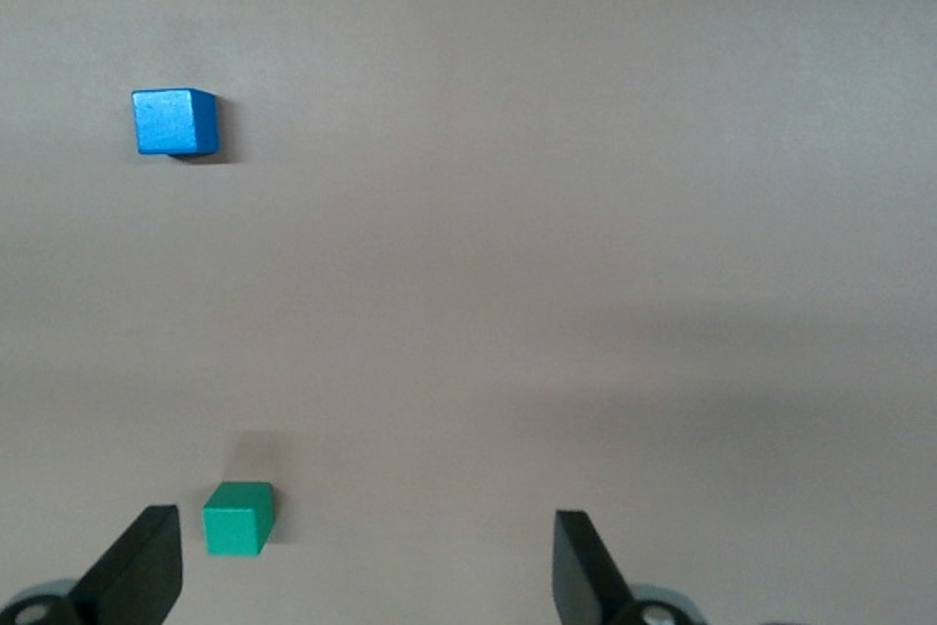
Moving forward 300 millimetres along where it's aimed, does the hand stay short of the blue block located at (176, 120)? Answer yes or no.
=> yes
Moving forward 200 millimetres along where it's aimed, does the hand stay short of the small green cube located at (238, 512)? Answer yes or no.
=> yes
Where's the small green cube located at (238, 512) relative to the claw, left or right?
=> left
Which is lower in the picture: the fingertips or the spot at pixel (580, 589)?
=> the spot at pixel (580, 589)
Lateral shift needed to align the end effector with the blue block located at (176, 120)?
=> 6.9 inches left
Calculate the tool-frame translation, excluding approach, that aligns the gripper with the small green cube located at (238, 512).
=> 5.6 inches left; 7.0 inches down
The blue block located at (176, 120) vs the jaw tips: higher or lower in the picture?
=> higher
